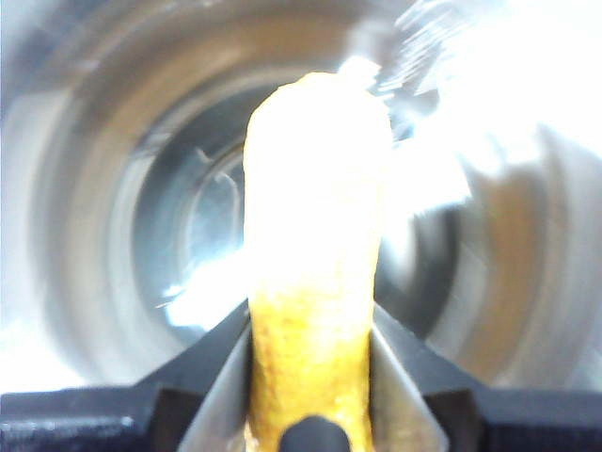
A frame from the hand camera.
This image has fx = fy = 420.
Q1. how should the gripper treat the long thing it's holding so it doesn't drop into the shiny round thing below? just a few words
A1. keep a firm, steady grip

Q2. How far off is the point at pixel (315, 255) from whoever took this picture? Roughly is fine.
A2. 99 millimetres

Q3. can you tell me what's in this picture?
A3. a gripper is holding a long, yellowish object with a rounded end above what looks like a shiny, round metal container, in a blurry and overexposed shot.

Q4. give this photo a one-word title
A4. grasped

